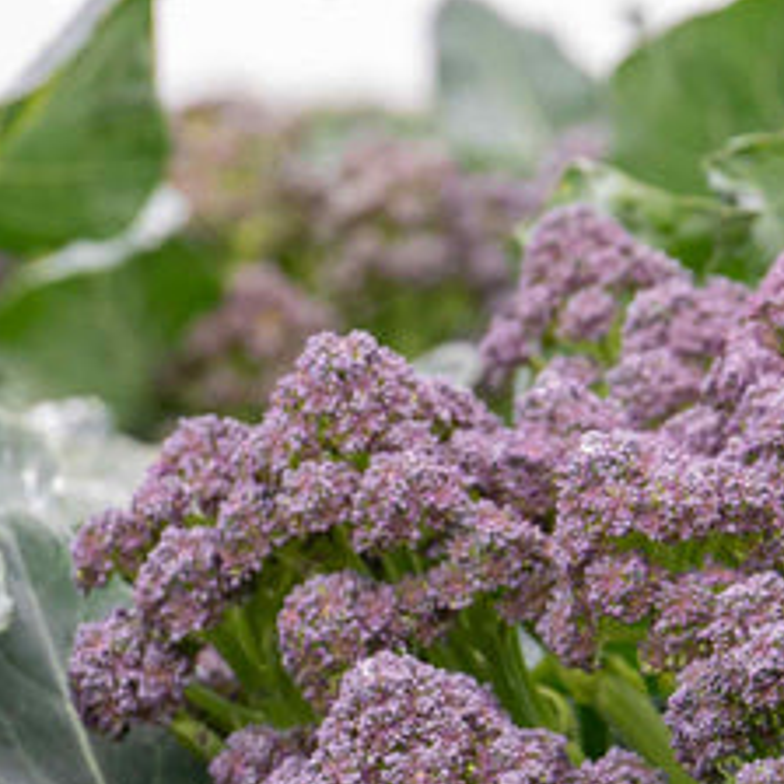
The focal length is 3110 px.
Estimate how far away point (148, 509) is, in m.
0.46
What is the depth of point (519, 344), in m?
0.52
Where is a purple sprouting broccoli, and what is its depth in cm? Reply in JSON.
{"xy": [313, 540], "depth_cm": 45.0}
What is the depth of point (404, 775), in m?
0.41
